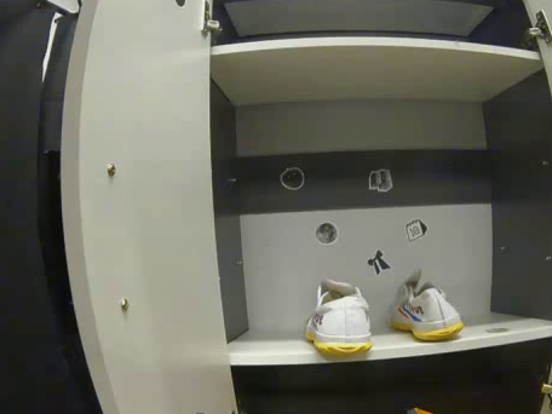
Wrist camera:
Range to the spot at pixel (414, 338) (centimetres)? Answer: 47.3
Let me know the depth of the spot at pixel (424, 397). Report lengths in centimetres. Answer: 63.3
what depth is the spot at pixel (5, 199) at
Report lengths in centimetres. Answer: 77.1
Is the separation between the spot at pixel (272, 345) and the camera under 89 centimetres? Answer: yep
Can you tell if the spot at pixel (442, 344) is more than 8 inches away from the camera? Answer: yep
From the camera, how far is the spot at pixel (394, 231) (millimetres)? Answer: 690
